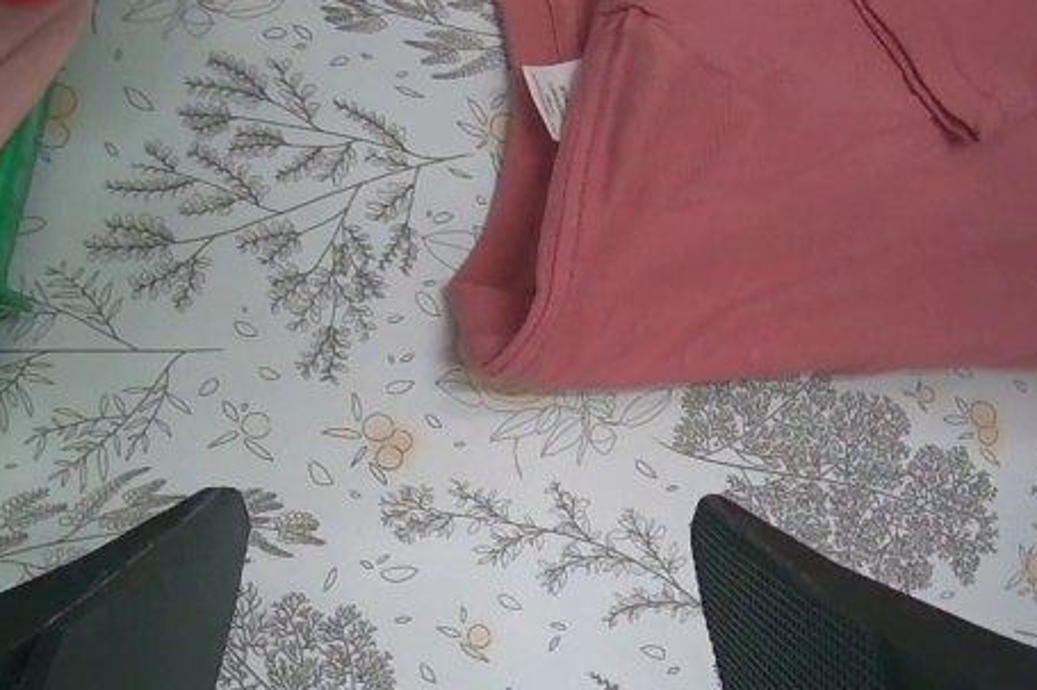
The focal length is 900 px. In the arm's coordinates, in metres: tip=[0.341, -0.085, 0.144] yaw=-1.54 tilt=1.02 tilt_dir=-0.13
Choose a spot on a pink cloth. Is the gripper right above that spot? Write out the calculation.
Pink cloth: at (889, 124)
Where the gripper would land: (362, 514)
Offset right in the image ≈ 0.181 m
Offset up in the image ≈ 0.137 m
Image right, in the arm's axes = (cos(yaw), sin(yaw)) = (cos(-1.54), sin(-1.54)) = (0.031, -1.000)
Image up, in the arm's axes = (-sin(yaw), cos(yaw)) = (1.000, 0.031)
Move = offset right × image right + offset up × image up = 0.181 × (0.031, -1.000) + 0.137 × (1.000, 0.031) = (0.143, -0.177) m
Goal = tip + move = (0.341, -0.085) + (0.143, -0.177) = (0.484, -0.262) m
Length of the move = √(0.143² + (-0.177)²) = 0.228 m
Lined up (within 0.02 m)? 0.228 ≥ 0.02, so no
